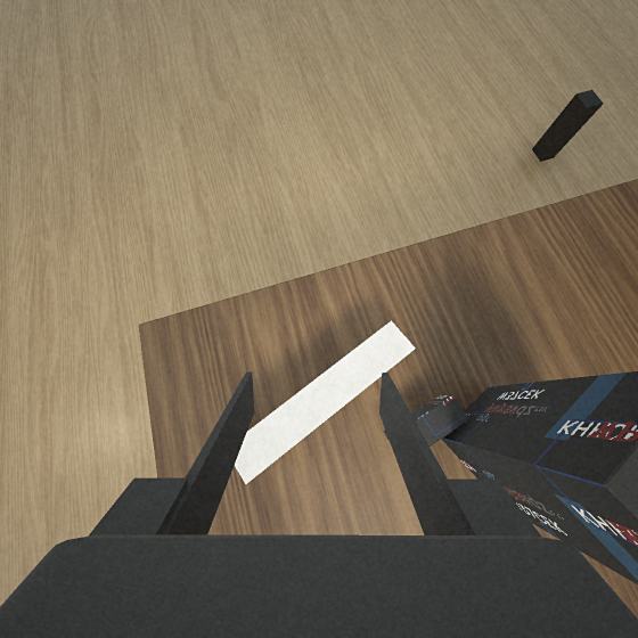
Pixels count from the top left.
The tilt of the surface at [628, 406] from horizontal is 90 degrees.
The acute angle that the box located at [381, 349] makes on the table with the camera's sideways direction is 37 degrees.
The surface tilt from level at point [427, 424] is 0 degrees.
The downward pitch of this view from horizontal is 73 degrees.
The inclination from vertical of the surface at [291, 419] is 90 degrees.
